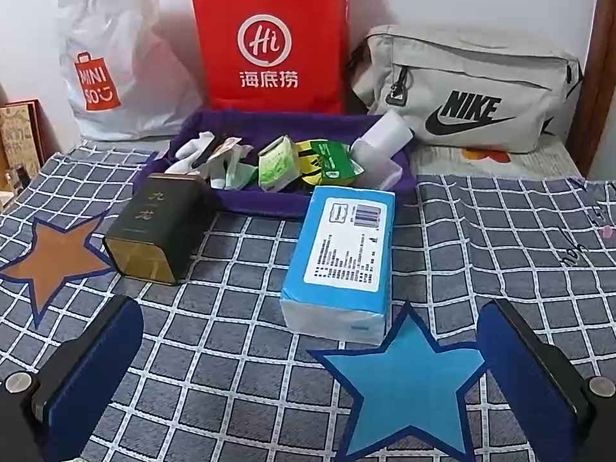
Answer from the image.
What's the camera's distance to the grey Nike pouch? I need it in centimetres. 54.7cm.
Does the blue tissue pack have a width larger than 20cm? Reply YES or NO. NO.
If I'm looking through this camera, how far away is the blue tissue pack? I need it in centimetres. 32.2cm.
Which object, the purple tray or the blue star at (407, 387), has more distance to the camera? The purple tray.
